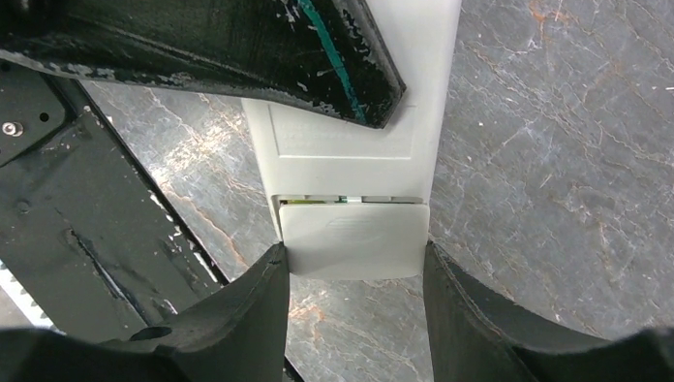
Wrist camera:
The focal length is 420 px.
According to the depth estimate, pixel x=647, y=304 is 31.0 centimetres from the camera.
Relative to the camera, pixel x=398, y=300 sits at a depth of 31.1 centimetres.
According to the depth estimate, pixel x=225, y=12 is 8.2 centimetres from the camera.
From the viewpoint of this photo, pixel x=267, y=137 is 11.5 centimetres away.
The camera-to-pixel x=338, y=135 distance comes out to 11.3 centimetres.
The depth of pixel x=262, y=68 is 9.1 centimetres.
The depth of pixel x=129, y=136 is 30.5 centimetres.
